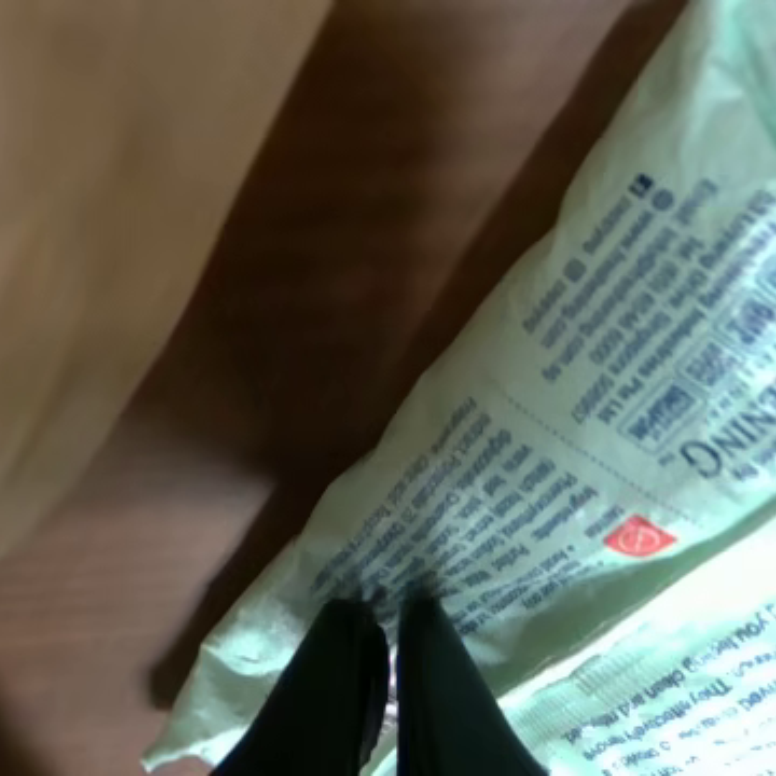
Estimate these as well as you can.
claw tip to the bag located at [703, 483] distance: 1.9 inches
